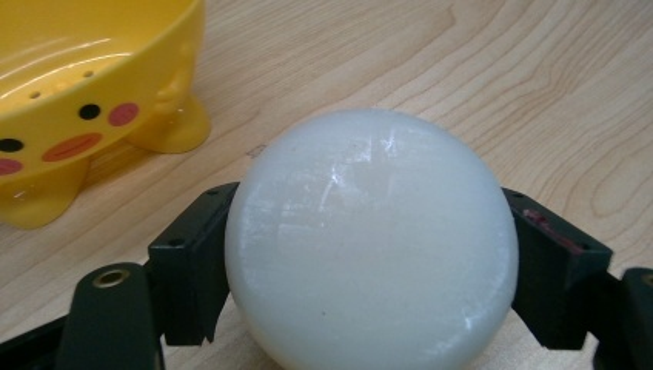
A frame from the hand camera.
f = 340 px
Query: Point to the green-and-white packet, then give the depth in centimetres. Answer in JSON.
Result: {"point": null, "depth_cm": null}
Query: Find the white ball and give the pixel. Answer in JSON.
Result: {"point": [370, 238]}
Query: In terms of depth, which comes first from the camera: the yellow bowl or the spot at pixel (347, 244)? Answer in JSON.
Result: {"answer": "spot at pixel (347, 244)"}
